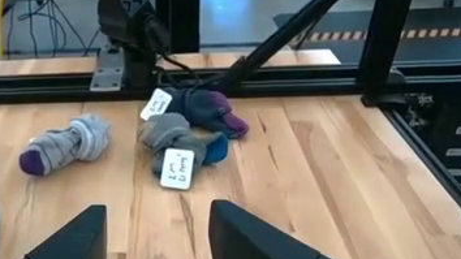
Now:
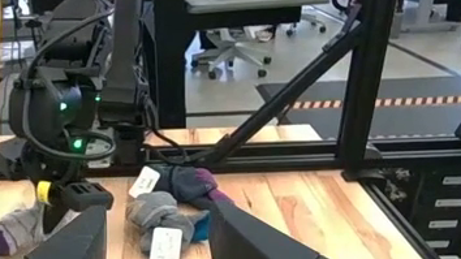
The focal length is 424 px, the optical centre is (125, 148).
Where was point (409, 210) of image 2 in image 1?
[428, 137]
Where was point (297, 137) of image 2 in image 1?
[316, 61]
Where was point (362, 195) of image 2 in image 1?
[382, 121]
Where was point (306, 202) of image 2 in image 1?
[323, 127]
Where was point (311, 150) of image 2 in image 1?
[331, 74]
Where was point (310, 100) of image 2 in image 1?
[329, 32]
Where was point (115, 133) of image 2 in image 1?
[125, 55]
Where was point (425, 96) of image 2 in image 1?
[452, 28]
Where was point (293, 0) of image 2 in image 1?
out of view
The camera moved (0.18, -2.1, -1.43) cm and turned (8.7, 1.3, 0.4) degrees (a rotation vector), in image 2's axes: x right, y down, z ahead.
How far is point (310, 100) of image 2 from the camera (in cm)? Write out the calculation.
In image 1: (329, 32)
Lens distortion: small
Without the rotation = (329, 32) rotated by (-8.7, -1.3, -0.4) degrees = (311, 98)
Disparity in y = 98 − 100 = -2 px, too small to triangulate
Depth by eye ≈ 279.7 cm
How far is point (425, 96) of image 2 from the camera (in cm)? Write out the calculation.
In image 1: (452, 28)
Lens distortion: small
Without the rotation = (452, 28) rotated by (-8.7, -1.3, -0.4) degrees = (427, 94)
Disparity in x = 427 − 425 = 2 px, too small to triangulate
Depth by eye ≈ 274.7 cm
